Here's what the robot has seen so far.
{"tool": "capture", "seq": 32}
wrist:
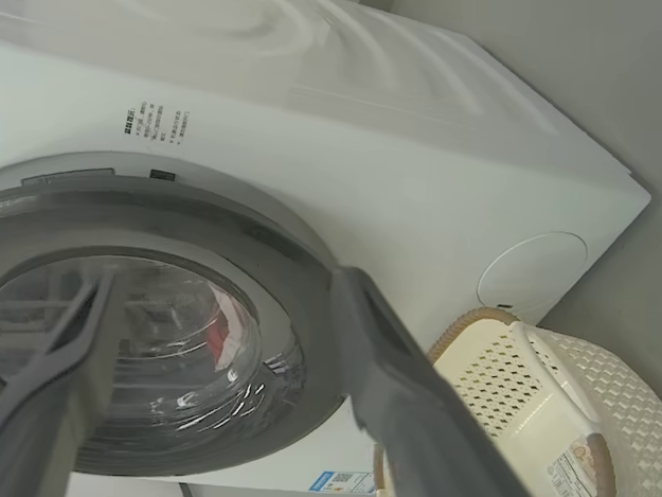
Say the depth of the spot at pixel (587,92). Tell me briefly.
It's roughly 26.6 inches from the lens.
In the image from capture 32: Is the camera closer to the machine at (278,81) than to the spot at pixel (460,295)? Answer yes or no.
Yes.
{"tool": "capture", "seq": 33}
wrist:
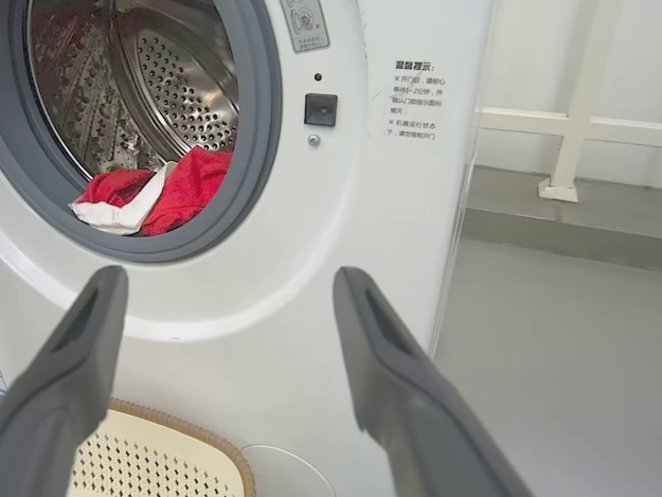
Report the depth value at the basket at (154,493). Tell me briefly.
22.2 inches.
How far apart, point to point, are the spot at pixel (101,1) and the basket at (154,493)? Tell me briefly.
My estimate is 27.3 inches.
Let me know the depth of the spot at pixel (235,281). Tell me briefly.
Its depth is about 18.1 inches.
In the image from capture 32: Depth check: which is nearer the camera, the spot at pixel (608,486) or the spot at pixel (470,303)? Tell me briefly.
Closer: the spot at pixel (608,486)
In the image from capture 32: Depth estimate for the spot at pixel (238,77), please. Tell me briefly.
About 16.3 inches.
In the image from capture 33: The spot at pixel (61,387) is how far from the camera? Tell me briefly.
Close to 2.8 inches.
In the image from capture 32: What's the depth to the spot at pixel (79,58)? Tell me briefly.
Roughly 13.4 inches.
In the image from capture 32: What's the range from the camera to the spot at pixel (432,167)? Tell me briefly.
About 18.3 inches.
